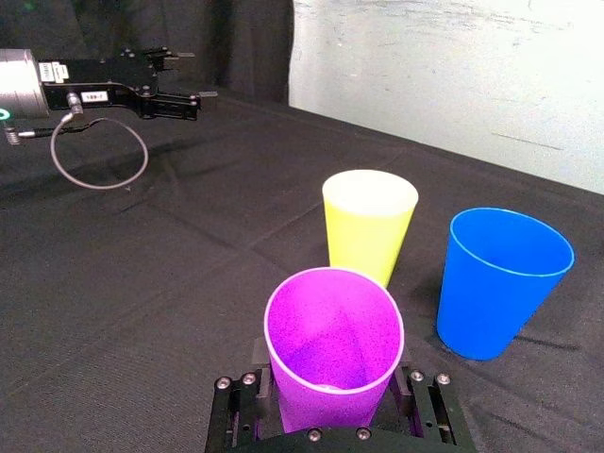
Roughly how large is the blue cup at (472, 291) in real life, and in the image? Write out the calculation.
Real size ≈ 9.2 cm
Opposite edges: (439, 333), (532, 218)
Size in pixels = √((532 - 439)² + (333 - 218)²) = 148 px
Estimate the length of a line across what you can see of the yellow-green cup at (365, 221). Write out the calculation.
Real size ≈ 5.5 cm
Opposite edges: (325, 207), (404, 236)
Size in pixels = √((404 - 325)² + (236 - 207)²) = 84 px
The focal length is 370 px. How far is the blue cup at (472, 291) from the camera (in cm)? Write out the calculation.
Depth = focal length · real size / size in pixels = 370 · 9.2 / 148 = 23.0 cm
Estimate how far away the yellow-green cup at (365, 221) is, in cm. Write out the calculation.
Depth = focal length · real size / size in pixels = 370 · 5.5 / 84 = 24.2 cm
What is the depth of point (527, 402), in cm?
21.2
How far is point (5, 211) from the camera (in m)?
0.377
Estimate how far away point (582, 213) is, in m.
0.383
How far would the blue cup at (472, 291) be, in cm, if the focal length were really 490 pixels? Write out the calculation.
Depth = focal length · real size / size in pixels = 490 · 9.2 / 148 = 30.5 cm
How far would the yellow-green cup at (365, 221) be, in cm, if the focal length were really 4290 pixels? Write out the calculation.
Depth = focal length · real size / size in pixels = 4290 · 5.5 / 84 = 280.9 cm
